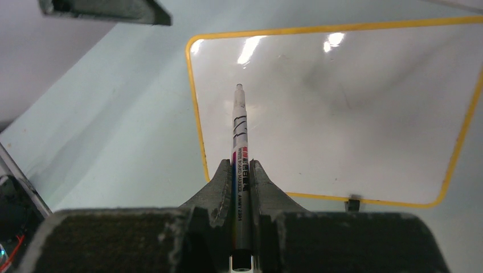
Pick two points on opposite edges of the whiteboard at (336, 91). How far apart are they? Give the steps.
True size: about 18.7 cm
Edges: (333, 26), (342, 199)
Size in the image = sqrt((342 - 333)^2 + (199 - 26)^2) = 173 px
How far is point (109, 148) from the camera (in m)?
0.465
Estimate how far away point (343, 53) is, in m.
0.221
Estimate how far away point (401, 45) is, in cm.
20.0
